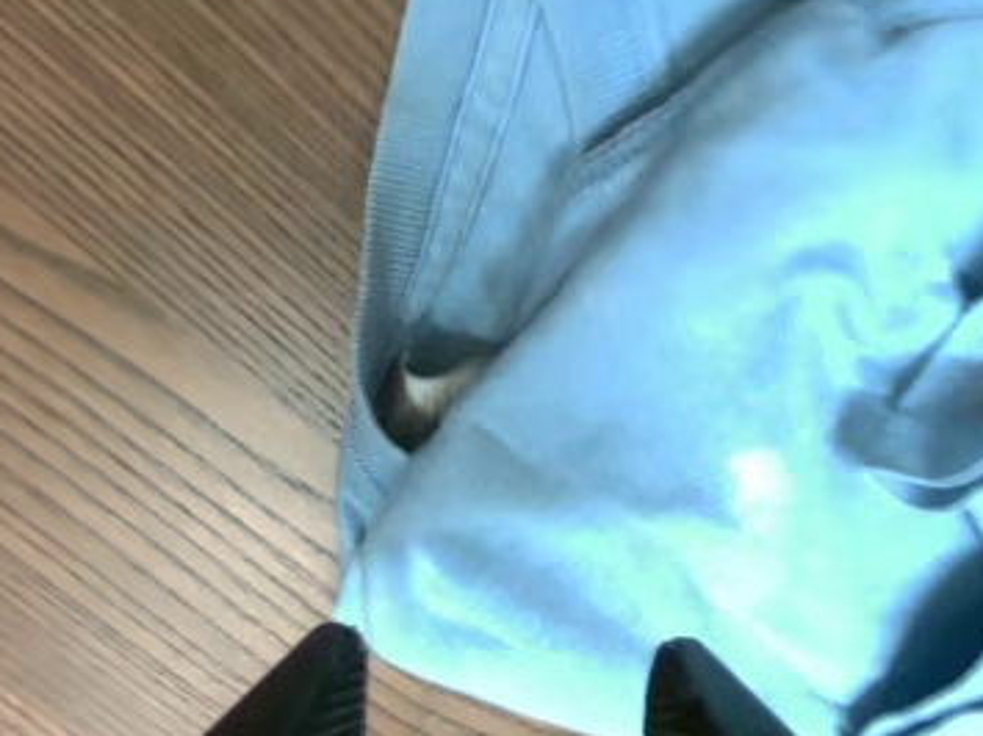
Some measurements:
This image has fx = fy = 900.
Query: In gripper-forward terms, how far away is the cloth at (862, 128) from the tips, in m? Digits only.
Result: 0.103
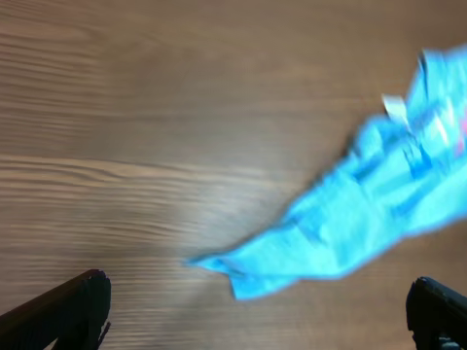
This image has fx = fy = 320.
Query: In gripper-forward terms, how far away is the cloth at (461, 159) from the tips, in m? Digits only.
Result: 0.272
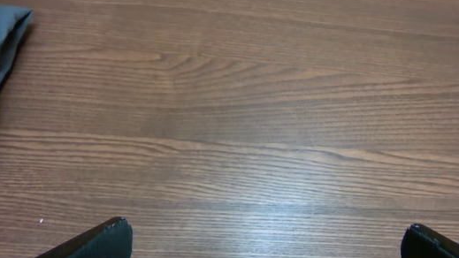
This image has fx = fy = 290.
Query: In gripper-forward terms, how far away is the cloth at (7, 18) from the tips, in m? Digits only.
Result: 0.269
